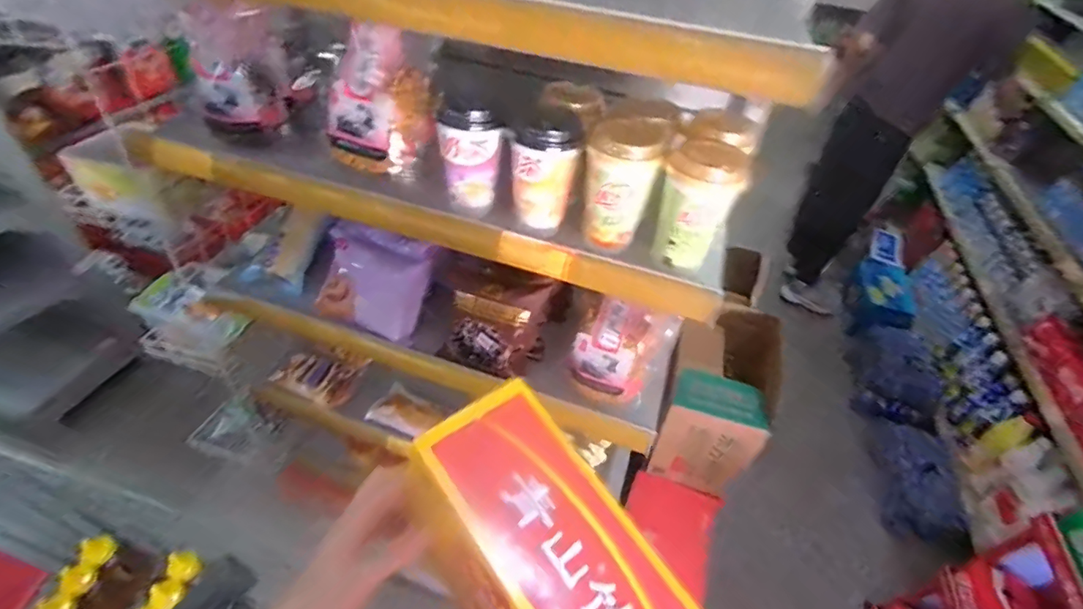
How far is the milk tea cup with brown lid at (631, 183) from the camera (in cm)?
56.1
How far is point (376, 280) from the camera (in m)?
0.778
